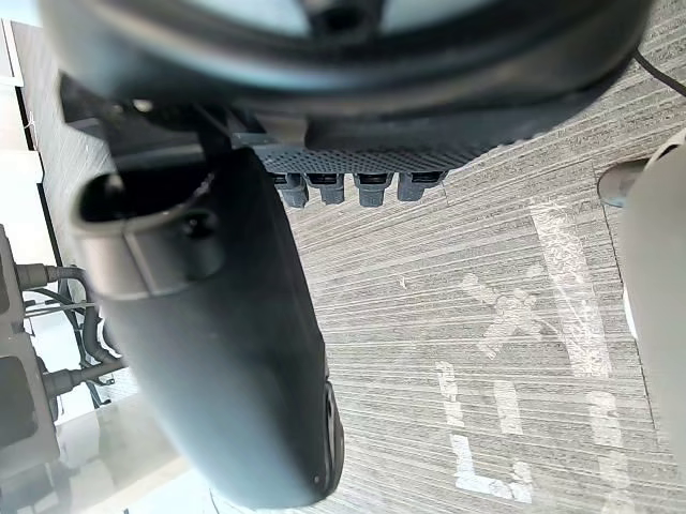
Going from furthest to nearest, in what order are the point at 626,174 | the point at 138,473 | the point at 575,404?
the point at 138,473 → the point at 575,404 → the point at 626,174

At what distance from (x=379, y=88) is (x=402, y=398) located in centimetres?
85.4

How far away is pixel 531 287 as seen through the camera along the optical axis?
58.9 cm

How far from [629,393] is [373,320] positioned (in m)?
0.502

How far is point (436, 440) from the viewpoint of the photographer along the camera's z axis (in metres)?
0.769

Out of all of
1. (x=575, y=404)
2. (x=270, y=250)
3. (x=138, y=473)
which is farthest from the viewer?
(x=138, y=473)

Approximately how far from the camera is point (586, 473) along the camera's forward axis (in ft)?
1.903

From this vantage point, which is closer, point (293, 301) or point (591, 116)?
point (293, 301)

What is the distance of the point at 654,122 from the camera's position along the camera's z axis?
1.480ft

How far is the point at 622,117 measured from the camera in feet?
1.549

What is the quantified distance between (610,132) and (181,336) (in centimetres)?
63.5

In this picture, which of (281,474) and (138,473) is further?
(138,473)

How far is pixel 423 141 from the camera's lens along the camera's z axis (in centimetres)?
6.4

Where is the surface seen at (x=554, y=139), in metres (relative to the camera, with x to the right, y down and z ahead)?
(0.332, -0.202, 0.529)

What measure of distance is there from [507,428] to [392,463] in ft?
1.160

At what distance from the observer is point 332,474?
0.248 feet

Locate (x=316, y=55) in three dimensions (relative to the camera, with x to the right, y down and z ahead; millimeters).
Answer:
(-4, -27, 42)

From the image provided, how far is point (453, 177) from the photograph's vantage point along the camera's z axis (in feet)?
2.095

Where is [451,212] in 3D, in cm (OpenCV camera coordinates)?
(20.3, -10.3, 65.5)

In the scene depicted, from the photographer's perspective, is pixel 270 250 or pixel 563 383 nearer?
pixel 270 250

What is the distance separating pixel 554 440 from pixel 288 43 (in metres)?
0.773

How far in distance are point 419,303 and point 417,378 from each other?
187mm

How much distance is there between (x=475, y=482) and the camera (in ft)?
2.379
